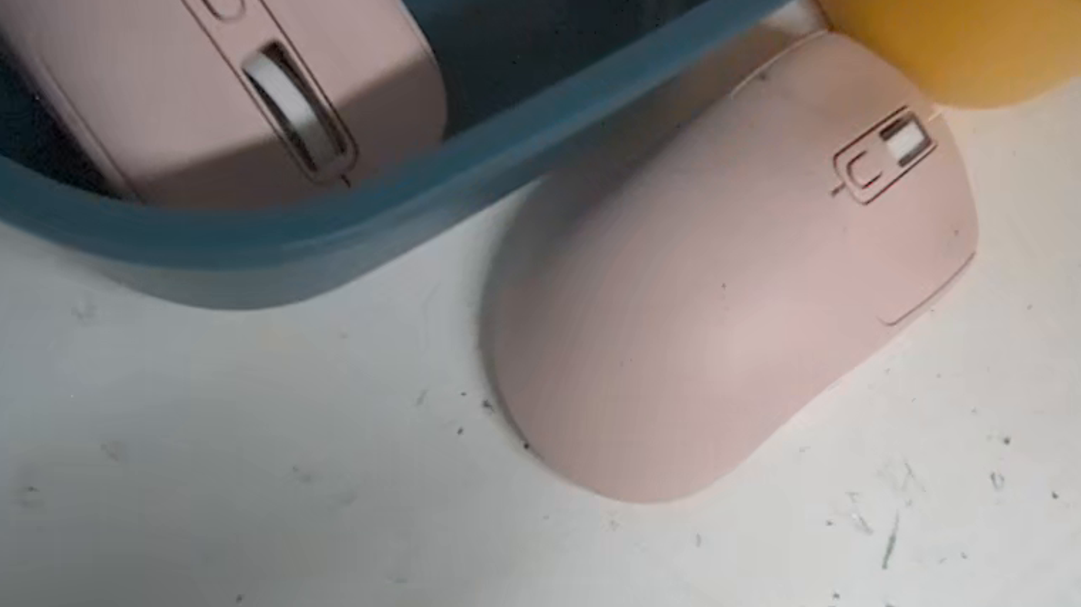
For this image, determine the depth of the pink mouse at (785, 236).
17.0 cm.

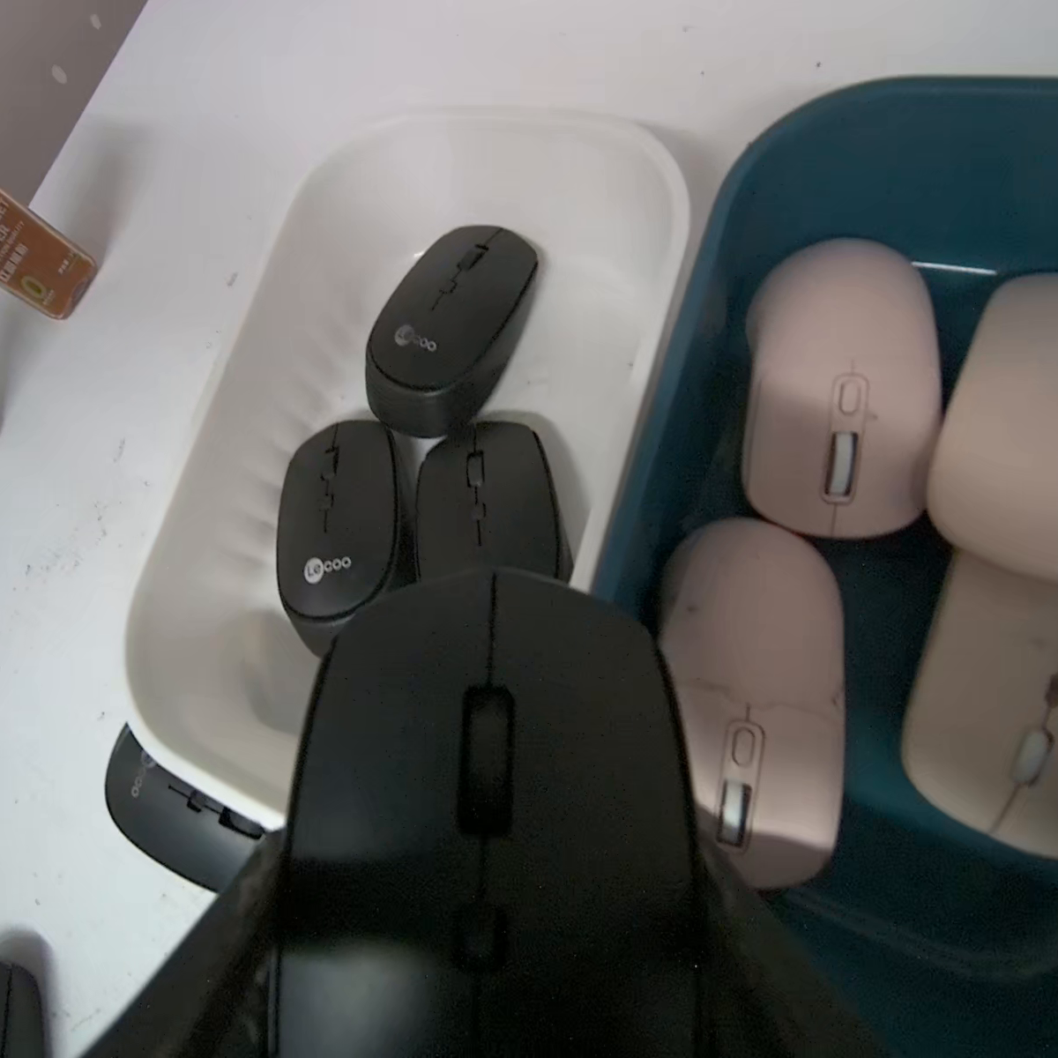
For this image, determine the depth of the black mouse at (442, 339).
24.3 cm.

